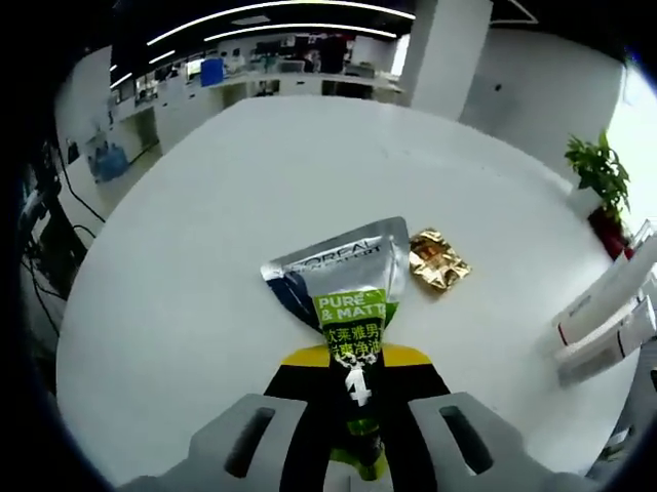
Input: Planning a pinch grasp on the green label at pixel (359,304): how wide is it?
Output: 14mm
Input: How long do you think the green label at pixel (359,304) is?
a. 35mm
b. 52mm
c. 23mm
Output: a. 35mm
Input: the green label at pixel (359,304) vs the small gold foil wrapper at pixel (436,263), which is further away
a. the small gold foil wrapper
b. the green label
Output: a. the small gold foil wrapper
